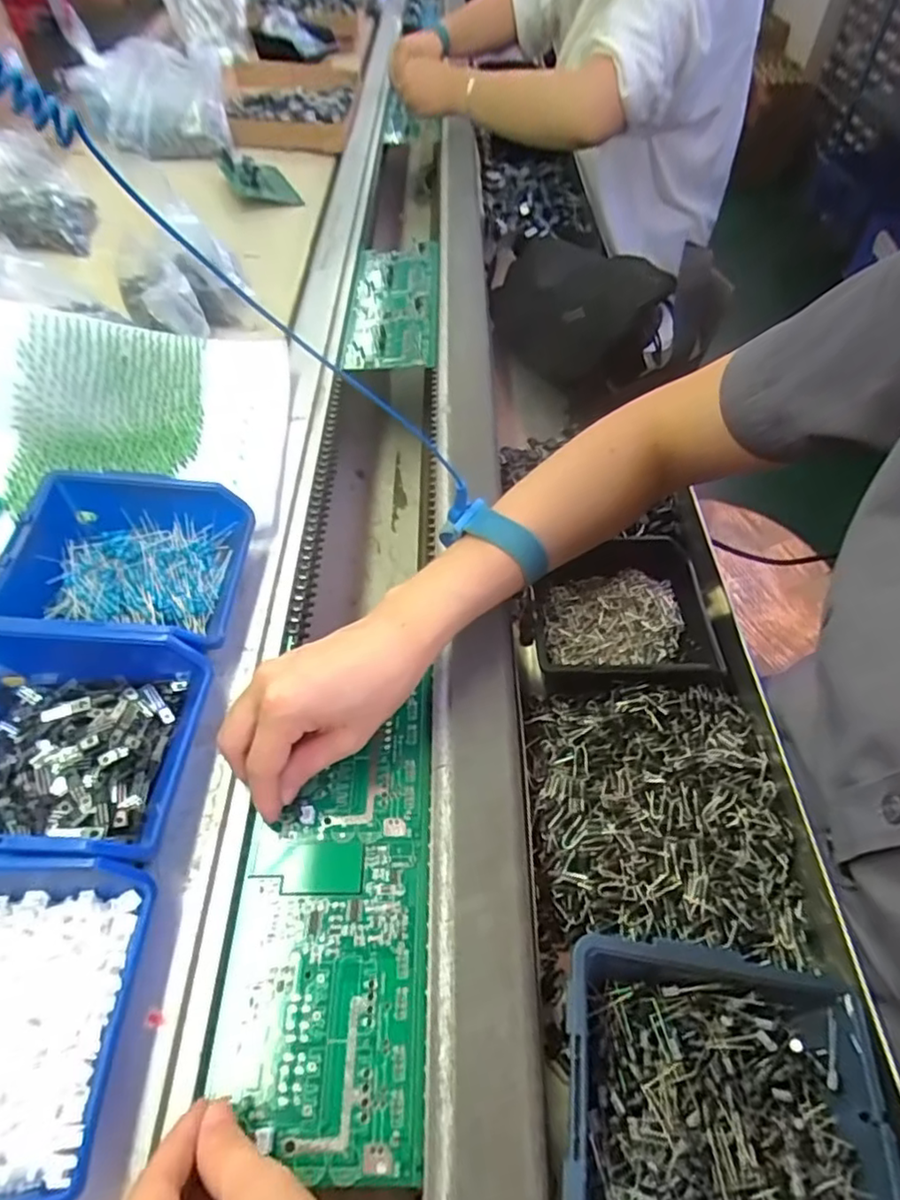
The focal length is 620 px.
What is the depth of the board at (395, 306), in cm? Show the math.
Edges: (390, 251), (390, 369)
True span ≈ 12.9 cm
Apparent span = 369 - 251 = 118 px
Depth = focal length · true span / apparent span = 620 · 12.9 / 118 = 67.8 cm
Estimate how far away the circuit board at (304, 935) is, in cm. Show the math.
Edges: (426, 679), (417, 1188)
True span ≈ 26.0 cm
Apparent span = √((426 - 417)² + (1188 - 679)²) = 509 px
Depth = focal length · true span / apparent span = 620 · 26.0 / 509 = 31.7 cm
